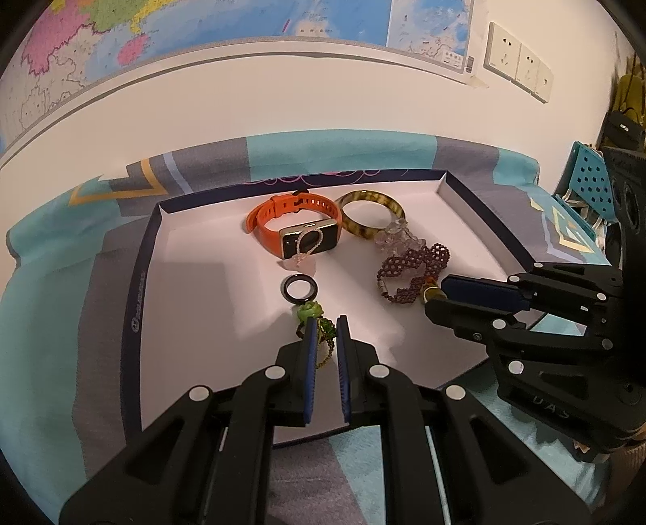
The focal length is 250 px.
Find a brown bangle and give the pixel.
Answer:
(371,215)

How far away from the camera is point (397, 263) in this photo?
169 mm

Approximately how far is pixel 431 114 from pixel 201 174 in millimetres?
311

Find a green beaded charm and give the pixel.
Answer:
(322, 322)

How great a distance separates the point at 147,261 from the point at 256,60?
215mm

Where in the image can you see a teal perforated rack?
(588, 177)

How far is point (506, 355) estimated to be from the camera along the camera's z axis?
0.265ft

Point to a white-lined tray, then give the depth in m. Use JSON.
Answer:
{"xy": [189, 283], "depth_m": 0.157}

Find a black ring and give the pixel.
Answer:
(301, 287)

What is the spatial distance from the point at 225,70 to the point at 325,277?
22.7cm

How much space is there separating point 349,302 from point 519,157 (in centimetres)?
50.8

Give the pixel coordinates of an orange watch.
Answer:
(295, 225)

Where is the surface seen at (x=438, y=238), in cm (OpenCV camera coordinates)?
(10.4, -2.0, 21.0)

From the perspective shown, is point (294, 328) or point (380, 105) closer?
point (294, 328)

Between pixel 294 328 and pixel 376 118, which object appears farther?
pixel 376 118

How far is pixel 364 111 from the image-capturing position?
26.1 centimetres

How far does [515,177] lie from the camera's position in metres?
0.39

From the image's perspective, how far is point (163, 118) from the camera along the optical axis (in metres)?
0.19

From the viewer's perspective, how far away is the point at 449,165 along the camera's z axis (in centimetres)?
33.0

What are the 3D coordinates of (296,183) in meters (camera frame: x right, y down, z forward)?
(-0.025, -0.067, 0.209)

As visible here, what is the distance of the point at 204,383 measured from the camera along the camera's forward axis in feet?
0.38

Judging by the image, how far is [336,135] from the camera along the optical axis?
0.864 ft

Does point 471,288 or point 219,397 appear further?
point 471,288
